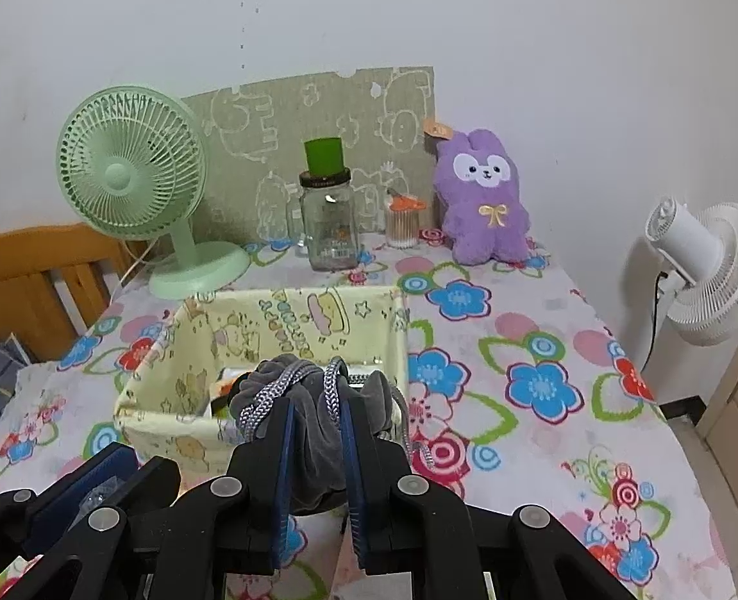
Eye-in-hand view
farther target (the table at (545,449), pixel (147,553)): the table at (545,449)
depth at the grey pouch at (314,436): 11.9cm
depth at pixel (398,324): 28.6cm
